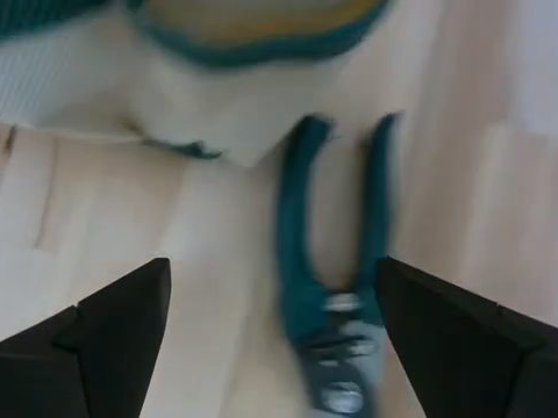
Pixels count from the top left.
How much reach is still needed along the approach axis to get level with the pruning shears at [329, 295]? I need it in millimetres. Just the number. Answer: 49
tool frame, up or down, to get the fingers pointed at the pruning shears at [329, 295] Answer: down
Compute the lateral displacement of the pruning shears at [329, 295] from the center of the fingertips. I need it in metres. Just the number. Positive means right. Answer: 0.030
